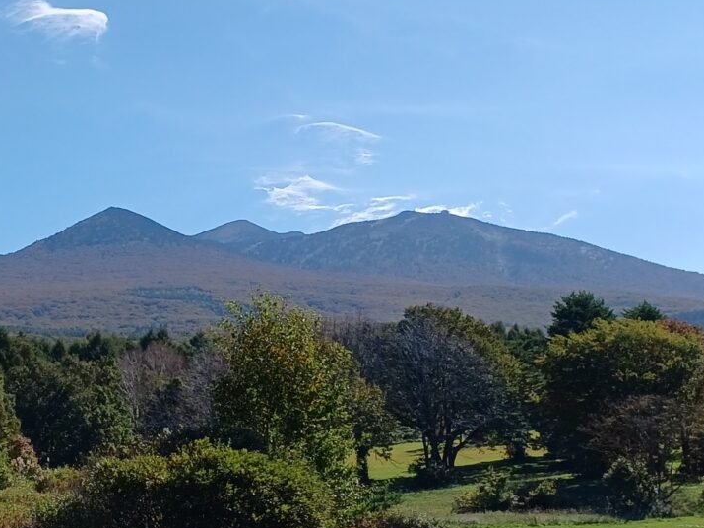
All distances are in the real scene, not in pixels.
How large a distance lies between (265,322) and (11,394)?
4282cm

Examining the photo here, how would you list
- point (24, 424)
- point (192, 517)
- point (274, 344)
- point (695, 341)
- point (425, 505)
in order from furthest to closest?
point (24, 424) → point (695, 341) → point (425, 505) → point (274, 344) → point (192, 517)

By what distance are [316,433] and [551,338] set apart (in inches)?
1636

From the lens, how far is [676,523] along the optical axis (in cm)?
3616

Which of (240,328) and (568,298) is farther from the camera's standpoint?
(568,298)

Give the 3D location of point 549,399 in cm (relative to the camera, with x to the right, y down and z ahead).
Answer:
(1133, 781, 5590)

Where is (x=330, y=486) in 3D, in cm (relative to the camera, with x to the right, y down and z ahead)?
(-56, 571, 2467)

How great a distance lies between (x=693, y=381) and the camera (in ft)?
175

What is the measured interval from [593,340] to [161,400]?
2710 cm

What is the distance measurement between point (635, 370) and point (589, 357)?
103 inches

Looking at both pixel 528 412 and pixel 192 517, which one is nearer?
pixel 192 517

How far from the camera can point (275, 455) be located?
2447 centimetres

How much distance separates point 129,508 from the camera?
19.5m

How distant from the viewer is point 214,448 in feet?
66.1

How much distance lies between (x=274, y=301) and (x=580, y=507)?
21.0m

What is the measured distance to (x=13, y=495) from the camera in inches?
1258

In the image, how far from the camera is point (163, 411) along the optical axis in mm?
59849

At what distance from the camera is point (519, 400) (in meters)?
62.0

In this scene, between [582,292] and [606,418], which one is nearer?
[606,418]

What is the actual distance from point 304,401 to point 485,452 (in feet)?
166

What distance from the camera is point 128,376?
2925 inches

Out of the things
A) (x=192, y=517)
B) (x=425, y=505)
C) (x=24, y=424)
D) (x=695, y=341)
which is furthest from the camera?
(x=24, y=424)

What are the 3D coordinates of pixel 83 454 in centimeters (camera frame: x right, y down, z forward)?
(-1681, 1193, 5951)
